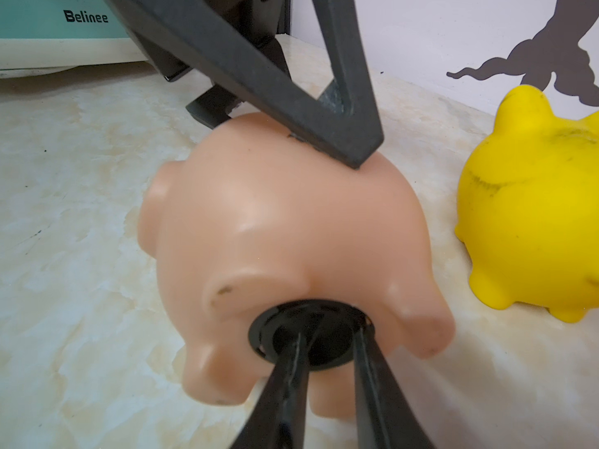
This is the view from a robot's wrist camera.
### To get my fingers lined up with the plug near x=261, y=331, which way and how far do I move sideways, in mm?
left by 22

